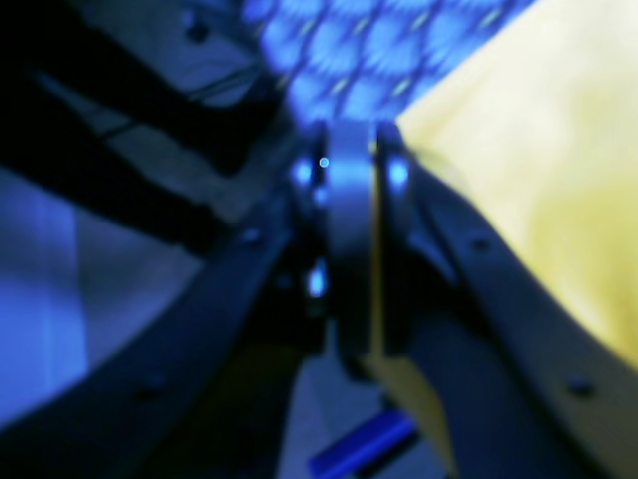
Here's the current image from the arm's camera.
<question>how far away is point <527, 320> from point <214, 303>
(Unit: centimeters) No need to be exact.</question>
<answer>4</answer>
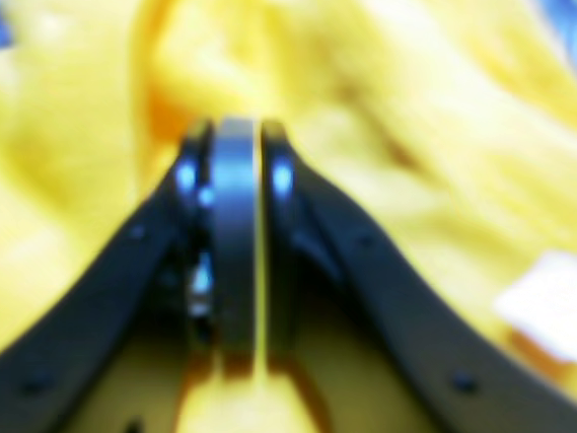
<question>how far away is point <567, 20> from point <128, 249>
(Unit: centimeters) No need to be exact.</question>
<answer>12</answer>
